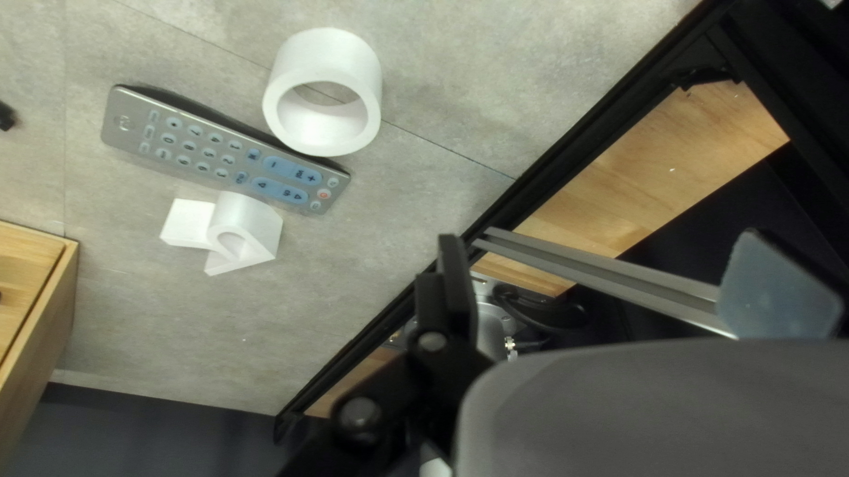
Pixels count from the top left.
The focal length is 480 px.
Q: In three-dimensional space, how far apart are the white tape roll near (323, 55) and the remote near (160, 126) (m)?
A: About 0.116 m
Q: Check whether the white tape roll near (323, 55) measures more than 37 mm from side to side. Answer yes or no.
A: Yes
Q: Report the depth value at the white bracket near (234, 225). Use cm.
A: About 34.5 cm
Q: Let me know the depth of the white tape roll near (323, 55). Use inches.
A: About 10.0 in
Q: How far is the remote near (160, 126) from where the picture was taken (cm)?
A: About 28.9 cm
